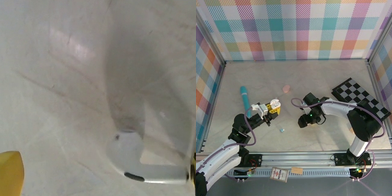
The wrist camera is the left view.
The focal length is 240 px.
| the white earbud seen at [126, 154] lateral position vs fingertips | Right by 9 millimeters |
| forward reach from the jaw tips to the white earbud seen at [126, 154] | 10 millimeters |
